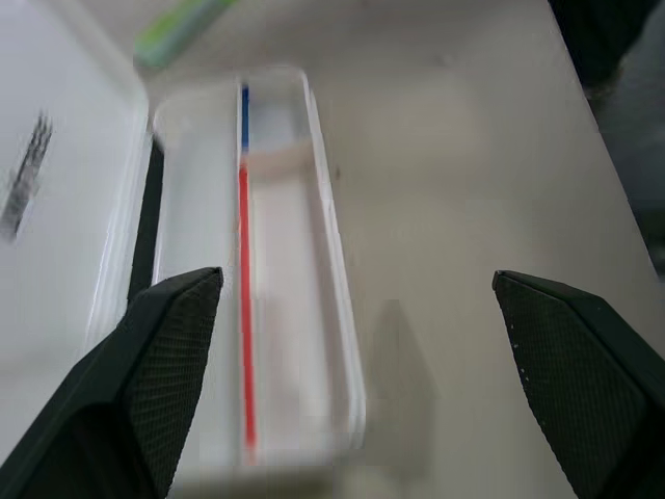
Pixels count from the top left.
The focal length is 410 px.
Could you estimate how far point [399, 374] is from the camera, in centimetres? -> Approx. 16.2 cm
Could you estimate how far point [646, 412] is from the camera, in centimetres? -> Approx. 5.6 cm
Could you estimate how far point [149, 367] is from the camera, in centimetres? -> Approx. 6.3 cm
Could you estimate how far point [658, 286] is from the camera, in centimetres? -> Approx. 16.9 cm
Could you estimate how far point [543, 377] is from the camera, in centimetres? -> Approx. 8.0 cm
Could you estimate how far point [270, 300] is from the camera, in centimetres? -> Approx. 18.7 cm
